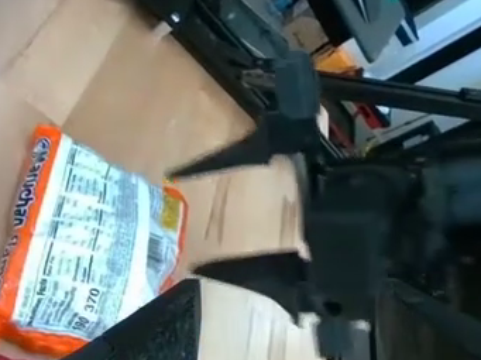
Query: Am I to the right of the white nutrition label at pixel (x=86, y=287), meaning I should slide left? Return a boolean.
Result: true
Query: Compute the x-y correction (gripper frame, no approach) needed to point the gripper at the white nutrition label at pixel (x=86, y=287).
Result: 9.6 cm left / 6.4 cm down
